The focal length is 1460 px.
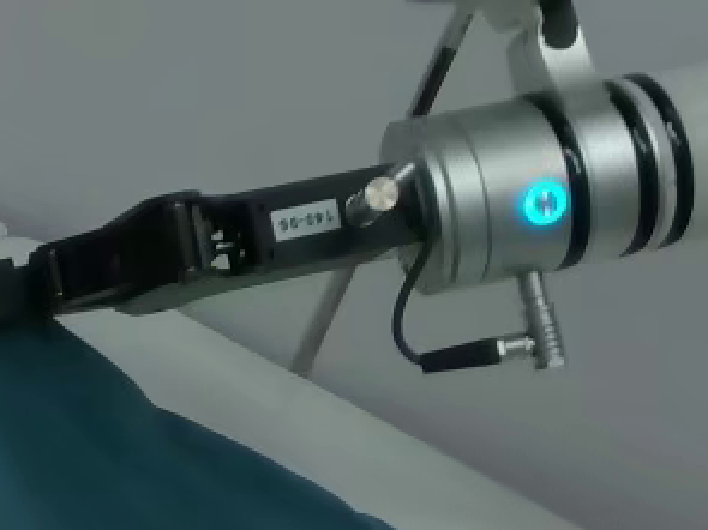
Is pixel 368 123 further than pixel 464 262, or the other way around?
pixel 368 123

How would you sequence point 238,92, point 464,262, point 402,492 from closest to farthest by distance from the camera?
point 464,262 → point 402,492 → point 238,92

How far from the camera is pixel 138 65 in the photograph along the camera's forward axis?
33.83 inches

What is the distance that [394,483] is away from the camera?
2.424 feet

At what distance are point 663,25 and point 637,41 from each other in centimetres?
1.5

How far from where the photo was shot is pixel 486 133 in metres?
0.454

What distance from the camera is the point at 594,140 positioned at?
0.452 meters

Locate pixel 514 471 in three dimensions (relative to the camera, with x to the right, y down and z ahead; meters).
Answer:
(0.088, 0.114, 0.829)

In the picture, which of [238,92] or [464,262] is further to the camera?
[238,92]

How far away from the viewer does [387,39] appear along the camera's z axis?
828 millimetres

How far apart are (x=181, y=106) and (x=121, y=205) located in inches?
2.77

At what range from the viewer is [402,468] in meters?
0.763

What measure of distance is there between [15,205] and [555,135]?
1.659 feet

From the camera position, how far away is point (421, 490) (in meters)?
0.744

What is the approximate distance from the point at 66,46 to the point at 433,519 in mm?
364

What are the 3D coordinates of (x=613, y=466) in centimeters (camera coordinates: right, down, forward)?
(13.9, 10.9, 82.1)

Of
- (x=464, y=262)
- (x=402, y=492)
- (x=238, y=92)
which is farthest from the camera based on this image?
(x=238, y=92)

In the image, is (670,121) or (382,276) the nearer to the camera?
(670,121)

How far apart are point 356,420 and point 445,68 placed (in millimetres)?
202

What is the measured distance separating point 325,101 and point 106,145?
137 millimetres

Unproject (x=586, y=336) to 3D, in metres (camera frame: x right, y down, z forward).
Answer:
(0.125, 0.039, 0.820)

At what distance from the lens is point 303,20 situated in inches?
32.94

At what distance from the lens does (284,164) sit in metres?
0.847
